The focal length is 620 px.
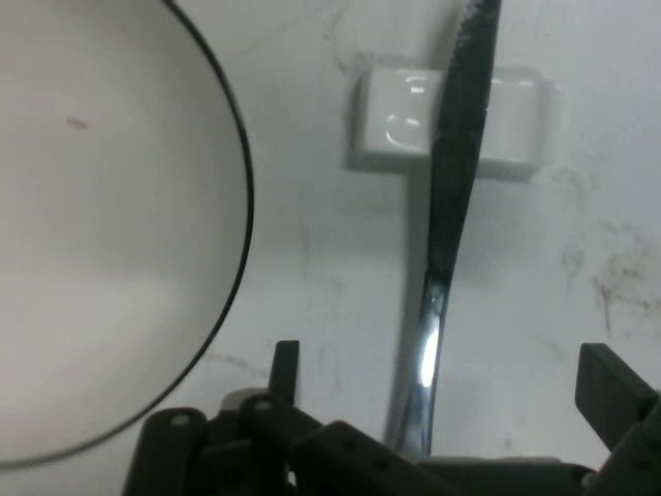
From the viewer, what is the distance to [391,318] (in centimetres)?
25.6

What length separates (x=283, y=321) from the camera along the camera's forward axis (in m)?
0.254

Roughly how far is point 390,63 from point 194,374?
5.83 inches

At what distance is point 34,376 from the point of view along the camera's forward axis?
0.796 ft

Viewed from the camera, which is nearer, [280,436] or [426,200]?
[280,436]

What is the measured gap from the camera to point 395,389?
25.7cm

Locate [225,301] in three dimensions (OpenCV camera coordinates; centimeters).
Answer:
(-3.9, 2.0, 23.2)

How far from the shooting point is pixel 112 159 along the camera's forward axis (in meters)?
0.242

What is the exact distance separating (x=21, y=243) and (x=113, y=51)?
8.1cm

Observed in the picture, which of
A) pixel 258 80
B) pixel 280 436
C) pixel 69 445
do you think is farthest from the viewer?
pixel 258 80

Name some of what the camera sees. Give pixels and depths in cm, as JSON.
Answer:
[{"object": "knife", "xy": [446, 222], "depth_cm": 24.6}, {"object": "black-rimmed plate", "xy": [92, 227], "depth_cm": 24.4}]

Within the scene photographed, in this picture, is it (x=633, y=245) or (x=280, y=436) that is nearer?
(x=280, y=436)

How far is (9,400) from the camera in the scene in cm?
23.8

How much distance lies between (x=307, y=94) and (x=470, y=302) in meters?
0.107

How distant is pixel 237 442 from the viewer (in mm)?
123

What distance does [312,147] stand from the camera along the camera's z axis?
0.823ft

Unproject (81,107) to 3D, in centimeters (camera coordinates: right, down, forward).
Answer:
(-9.5, -5.3, 24.0)

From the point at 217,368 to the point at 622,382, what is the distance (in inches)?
6.26
